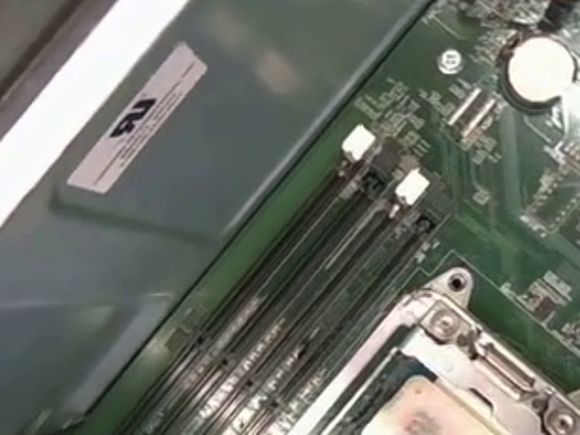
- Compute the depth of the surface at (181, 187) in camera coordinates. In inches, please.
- Around 6.8 in
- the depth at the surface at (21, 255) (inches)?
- Around 5.2 in
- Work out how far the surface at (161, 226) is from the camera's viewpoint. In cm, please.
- Around 18.0 cm
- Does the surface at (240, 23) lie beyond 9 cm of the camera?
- Yes
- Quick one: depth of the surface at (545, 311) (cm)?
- Around 22.4 cm
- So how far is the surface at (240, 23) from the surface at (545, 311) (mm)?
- Around 140 mm
